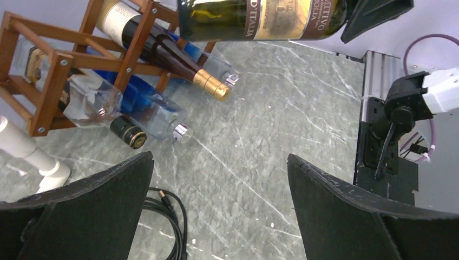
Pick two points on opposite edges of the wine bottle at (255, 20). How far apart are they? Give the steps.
Actual span ≈ 20.0 cm
Edge pixels: (179, 20), (346, 20)
Apparent span = 346 − 179 = 167 px
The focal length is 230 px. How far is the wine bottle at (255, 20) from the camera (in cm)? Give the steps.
Depth = focal length × actual span ÷ apparent span = 230 × 20.0 ÷ 167 = 27.5 cm
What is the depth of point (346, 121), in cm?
55.2
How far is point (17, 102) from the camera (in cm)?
34.2
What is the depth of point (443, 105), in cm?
38.6
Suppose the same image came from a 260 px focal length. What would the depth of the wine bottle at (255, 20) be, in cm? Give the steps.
Depth = focal length × actual span ÷ apparent span = 260 × 20.0 ÷ 167 = 31.1 cm
